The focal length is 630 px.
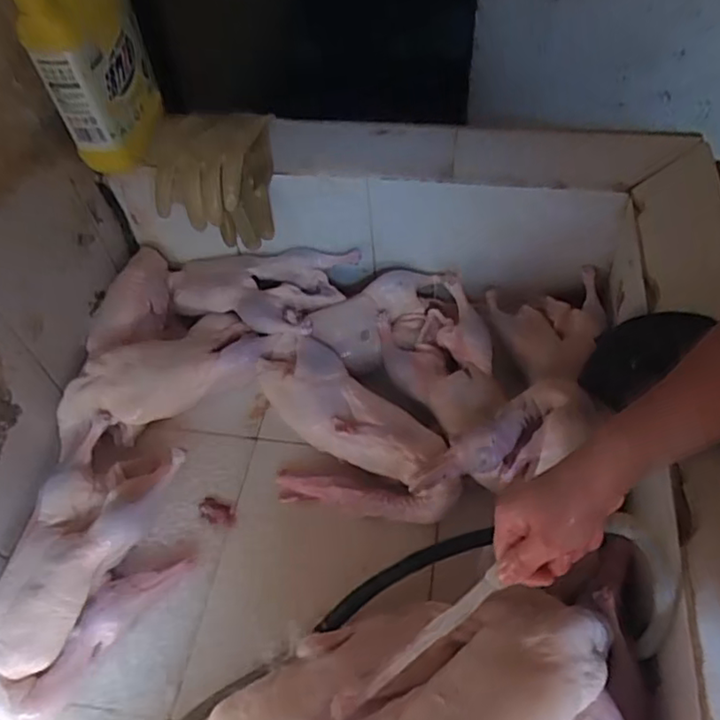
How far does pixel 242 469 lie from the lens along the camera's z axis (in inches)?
31.89

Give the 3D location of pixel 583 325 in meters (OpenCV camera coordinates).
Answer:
(0.291, -0.045, 0.806)

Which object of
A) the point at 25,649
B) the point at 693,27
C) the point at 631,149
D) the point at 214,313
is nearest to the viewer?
the point at 25,649

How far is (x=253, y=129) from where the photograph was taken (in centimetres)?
81.0

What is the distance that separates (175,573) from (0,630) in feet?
0.56

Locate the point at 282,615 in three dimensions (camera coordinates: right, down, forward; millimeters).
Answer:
(-85, 286, 705)

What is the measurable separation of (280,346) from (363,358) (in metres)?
0.11

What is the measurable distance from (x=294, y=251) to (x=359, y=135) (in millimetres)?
180

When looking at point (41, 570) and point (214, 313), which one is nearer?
point (41, 570)

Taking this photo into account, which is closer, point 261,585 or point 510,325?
point 261,585

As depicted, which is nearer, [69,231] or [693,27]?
[69,231]

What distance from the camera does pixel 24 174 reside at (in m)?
0.73

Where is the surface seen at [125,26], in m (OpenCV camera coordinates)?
(-0.258, -0.368, 0.720)

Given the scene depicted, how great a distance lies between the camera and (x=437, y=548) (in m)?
0.61

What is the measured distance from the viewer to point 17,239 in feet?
2.39

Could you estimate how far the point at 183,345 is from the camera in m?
0.83

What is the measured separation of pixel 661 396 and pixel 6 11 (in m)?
0.69

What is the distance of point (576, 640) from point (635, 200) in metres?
0.51

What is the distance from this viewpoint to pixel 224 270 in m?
0.89

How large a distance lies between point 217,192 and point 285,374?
0.777ft

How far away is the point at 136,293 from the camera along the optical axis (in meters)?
0.86

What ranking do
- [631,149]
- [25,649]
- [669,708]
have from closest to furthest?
[669,708] < [25,649] < [631,149]

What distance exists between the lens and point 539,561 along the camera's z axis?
16.25 inches
